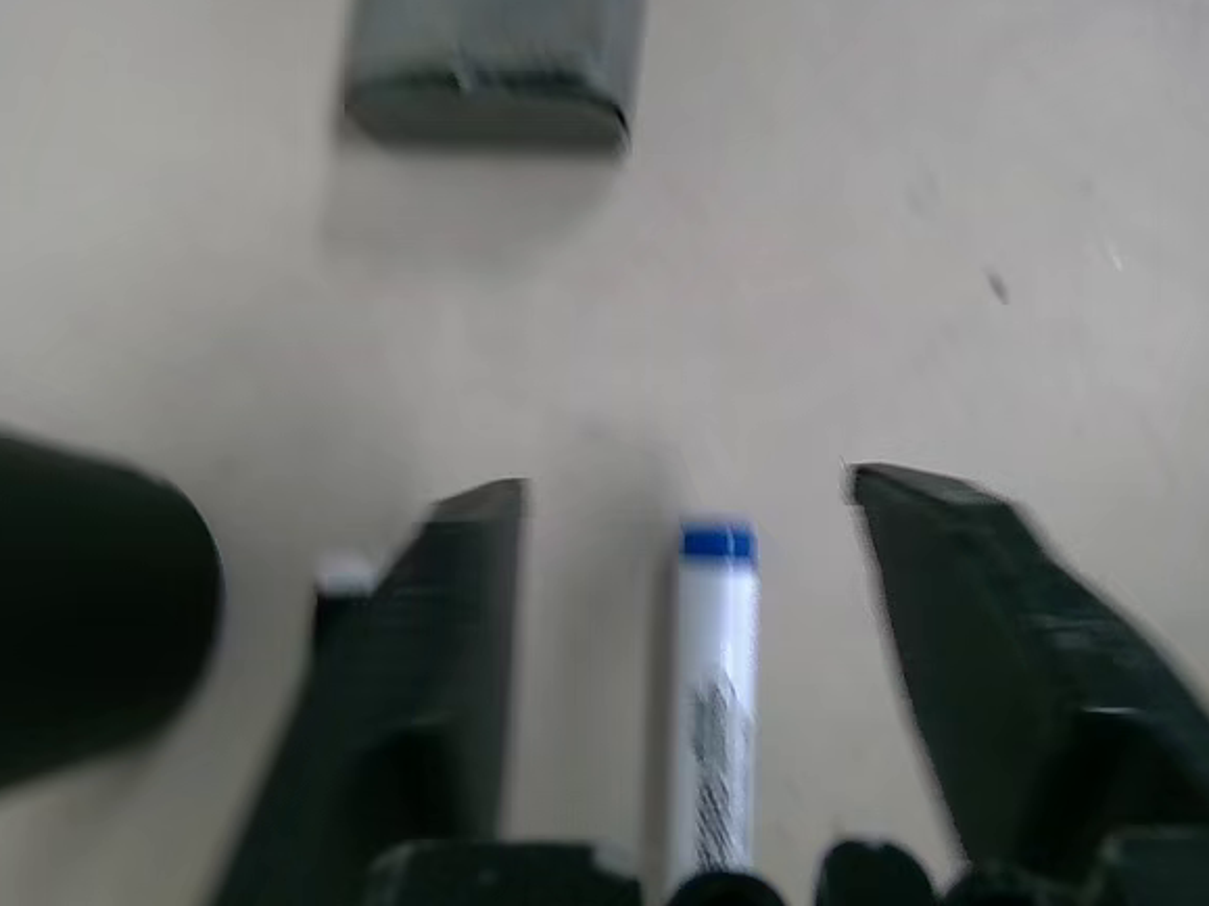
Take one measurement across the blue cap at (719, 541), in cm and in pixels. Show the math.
Physical span ≈ 1.3 cm
Endpoints: (681, 541), (754, 541)
Span in the image = 754 - 681 = 73 px
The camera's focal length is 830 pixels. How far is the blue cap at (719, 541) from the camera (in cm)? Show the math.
Depth = focal length * physical span / span in the image = 830 * 1.3 / 73 = 14.8 cm
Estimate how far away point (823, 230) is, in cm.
16.5
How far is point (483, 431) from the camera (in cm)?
16.4
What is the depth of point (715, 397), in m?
0.161
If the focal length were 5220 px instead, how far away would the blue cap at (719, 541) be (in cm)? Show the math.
Depth = focal length * physical span / span in the image = 5220 * 1.3 / 73 = 93.0 cm
